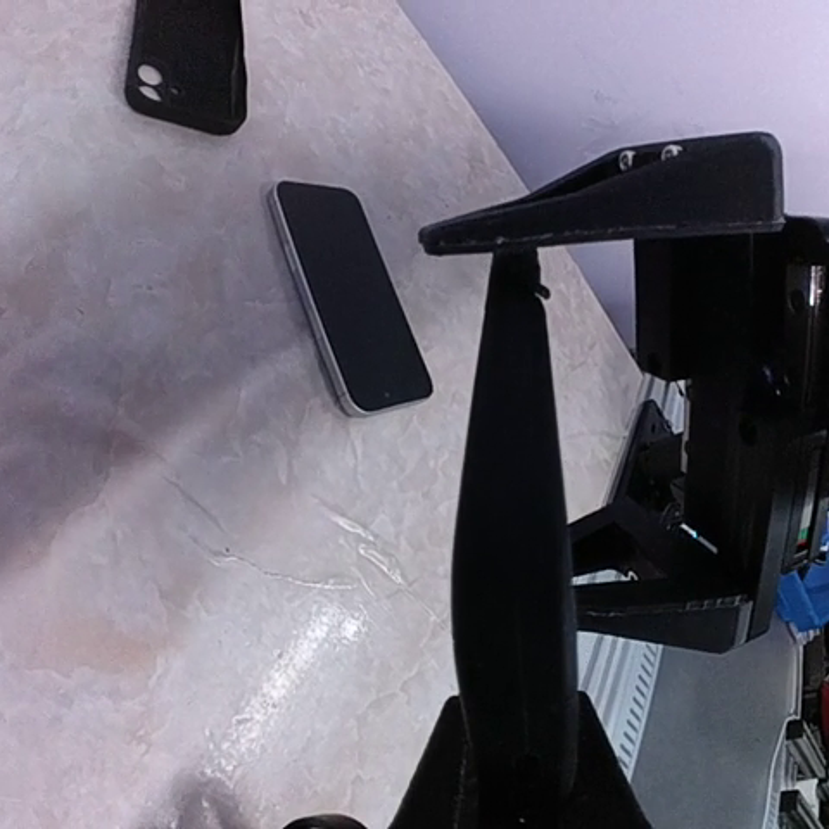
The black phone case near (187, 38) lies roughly 0.388 m from the fingertips.
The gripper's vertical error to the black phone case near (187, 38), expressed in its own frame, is 0.166 m up.
